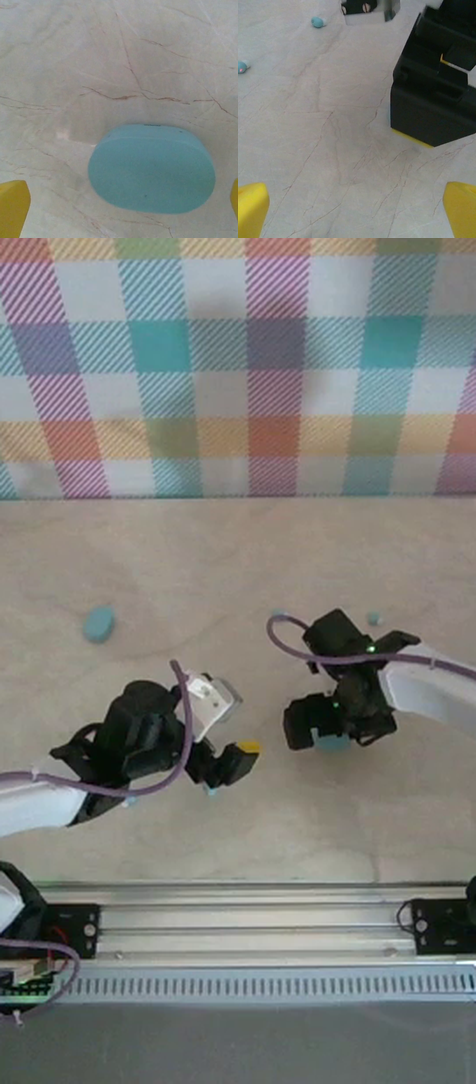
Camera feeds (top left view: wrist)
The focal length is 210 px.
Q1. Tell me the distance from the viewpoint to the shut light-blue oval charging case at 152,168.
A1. 3.7 inches

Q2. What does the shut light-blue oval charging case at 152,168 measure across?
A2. 2.2 inches

